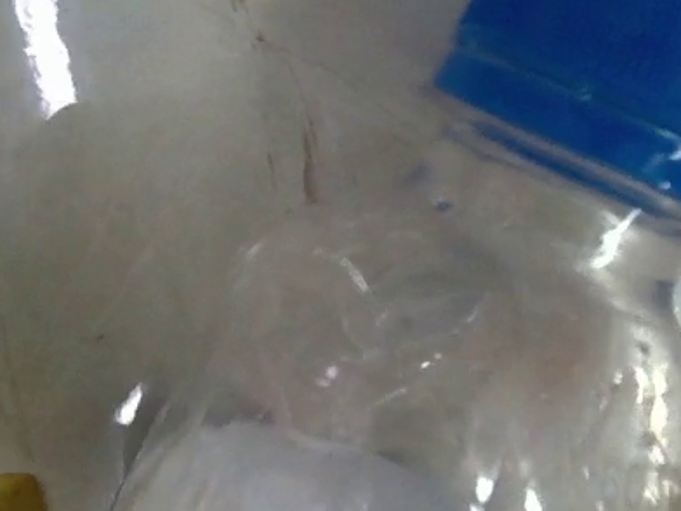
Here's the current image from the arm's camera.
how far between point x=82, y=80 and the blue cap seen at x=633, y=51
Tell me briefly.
approx 2.4 inches

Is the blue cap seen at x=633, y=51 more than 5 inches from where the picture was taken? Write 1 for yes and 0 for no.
0

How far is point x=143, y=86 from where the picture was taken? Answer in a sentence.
Point x=143, y=86 sits about 3.2 inches away.

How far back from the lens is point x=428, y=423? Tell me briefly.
About 2.4 inches from the camera.

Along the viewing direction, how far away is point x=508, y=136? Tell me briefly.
Close to 2.9 inches.

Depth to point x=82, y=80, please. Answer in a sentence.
The camera is 3.2 inches from point x=82, y=80.

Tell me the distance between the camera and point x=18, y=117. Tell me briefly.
Maybe 3.2 inches.

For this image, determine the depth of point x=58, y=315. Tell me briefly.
Depth: 3.7 inches.

